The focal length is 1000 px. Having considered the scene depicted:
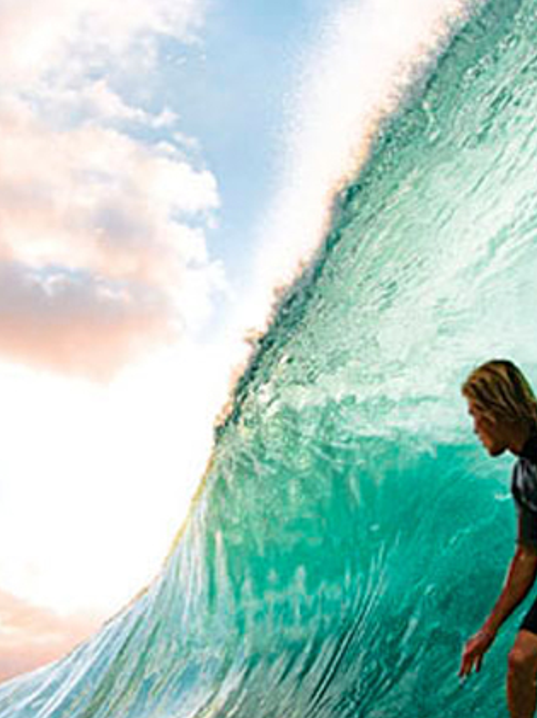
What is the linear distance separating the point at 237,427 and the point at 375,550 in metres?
2.69

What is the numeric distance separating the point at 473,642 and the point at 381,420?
161 inches

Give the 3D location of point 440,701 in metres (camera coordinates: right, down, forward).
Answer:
(0.85, 1.68, 4.87)

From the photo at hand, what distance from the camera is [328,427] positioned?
7914 mm

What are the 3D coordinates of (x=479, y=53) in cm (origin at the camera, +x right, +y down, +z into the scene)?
(155, -223, 728)

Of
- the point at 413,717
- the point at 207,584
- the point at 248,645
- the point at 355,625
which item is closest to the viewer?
the point at 413,717

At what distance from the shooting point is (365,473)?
7331 millimetres

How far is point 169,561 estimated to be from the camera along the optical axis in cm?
1035

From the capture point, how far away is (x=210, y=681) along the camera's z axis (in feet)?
25.2

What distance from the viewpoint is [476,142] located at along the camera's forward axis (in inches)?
288

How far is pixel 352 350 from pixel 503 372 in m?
4.66

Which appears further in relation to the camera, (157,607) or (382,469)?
(157,607)

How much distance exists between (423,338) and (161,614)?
13.8 feet

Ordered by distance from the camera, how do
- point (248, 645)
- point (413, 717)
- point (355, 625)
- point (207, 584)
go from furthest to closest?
point (207, 584), point (248, 645), point (355, 625), point (413, 717)

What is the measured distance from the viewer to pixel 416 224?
7.55 meters

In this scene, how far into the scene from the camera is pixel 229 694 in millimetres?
7100

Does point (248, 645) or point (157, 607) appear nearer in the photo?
point (248, 645)

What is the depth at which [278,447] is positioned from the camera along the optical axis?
8538 millimetres

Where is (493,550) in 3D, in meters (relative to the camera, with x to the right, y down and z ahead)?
(1.35, 1.15, 5.95)

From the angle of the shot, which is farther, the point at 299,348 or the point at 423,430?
the point at 299,348

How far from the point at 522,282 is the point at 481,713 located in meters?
3.07

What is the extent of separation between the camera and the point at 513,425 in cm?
312

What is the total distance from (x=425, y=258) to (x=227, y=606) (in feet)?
10.9
